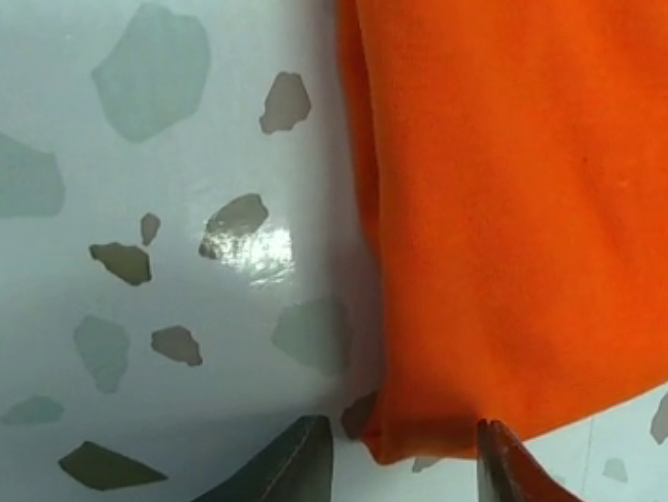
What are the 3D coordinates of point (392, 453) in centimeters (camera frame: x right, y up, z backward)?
(1.2, -4.3, -15.3)

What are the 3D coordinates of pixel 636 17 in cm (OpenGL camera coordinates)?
(6.1, 4.7, -14.4)

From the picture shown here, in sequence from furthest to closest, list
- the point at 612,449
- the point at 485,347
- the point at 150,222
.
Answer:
1. the point at 612,449
2. the point at 485,347
3. the point at 150,222

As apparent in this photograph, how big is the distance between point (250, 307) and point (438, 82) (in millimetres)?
52

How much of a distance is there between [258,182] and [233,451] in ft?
0.170

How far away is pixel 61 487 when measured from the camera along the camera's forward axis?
12.9 centimetres

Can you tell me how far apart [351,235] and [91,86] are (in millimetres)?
52

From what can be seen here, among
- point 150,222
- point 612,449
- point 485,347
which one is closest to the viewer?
point 150,222

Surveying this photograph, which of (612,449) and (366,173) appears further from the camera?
(612,449)

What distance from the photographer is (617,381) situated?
0.535 ft

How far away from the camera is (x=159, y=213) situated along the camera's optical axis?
4.95 inches

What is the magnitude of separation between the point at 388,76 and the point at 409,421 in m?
0.068

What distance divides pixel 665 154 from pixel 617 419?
0.279ft

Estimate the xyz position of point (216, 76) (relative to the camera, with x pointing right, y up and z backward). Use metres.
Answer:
(-0.018, 0.028, -0.125)

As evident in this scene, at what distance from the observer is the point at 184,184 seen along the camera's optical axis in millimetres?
127

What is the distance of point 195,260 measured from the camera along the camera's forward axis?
0.131 m

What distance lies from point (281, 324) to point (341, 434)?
30 millimetres

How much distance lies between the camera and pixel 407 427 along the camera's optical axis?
15.0 centimetres

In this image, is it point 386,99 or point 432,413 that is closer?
point 386,99

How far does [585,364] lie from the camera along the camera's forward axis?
0.155m

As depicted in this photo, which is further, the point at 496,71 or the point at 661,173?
the point at 661,173

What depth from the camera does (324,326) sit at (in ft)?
0.480

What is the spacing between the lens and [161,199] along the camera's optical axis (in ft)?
0.412
